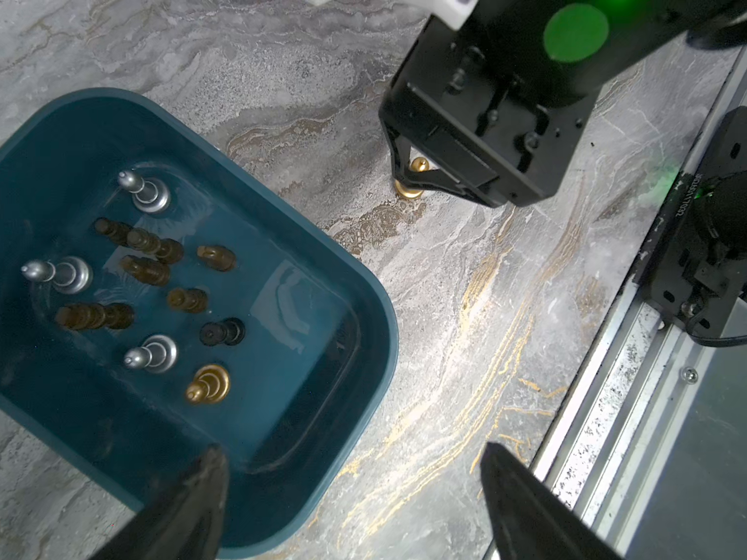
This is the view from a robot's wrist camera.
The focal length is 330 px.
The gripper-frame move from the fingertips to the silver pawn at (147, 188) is 14 centimetres left, 4 centimetres up and 16 centimetres forward.
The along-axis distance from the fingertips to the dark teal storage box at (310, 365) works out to 12 centimetres.
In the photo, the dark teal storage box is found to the left of the gripper.
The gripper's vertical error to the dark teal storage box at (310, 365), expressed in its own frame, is 7 centimetres down.
